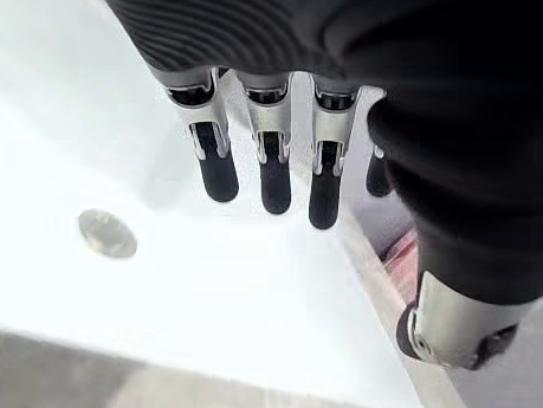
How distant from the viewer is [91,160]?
0.346 meters

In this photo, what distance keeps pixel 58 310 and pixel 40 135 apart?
0.229m

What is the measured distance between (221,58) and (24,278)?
0.406 ft

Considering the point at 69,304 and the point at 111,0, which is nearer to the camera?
the point at 111,0

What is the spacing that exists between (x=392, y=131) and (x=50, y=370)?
3.85 inches

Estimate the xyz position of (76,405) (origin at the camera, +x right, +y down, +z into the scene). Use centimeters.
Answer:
(-4.7, 4.9, 9.2)

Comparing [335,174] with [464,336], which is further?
[335,174]

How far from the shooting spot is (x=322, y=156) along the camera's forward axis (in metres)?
0.143

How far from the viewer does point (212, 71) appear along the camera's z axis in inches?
4.34

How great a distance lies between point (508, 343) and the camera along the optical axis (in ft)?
0.235

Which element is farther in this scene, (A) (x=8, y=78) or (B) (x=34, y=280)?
(A) (x=8, y=78)

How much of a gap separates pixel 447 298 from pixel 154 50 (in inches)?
3.28

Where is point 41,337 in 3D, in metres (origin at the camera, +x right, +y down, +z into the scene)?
(-0.059, 0.035, 0.100)

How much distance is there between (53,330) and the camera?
0.104m

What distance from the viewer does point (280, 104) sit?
0.413ft

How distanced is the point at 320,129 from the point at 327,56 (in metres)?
0.069

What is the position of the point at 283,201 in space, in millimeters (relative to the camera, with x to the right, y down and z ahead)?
(6, -1, 166)

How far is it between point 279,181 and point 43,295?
9.8cm

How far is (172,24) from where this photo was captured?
0.072m

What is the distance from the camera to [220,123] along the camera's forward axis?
0.134 metres

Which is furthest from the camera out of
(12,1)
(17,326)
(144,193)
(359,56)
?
(144,193)

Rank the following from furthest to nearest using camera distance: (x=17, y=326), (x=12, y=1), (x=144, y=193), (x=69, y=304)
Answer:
(x=144, y=193) → (x=12, y=1) → (x=69, y=304) → (x=17, y=326)

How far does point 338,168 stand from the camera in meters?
0.147
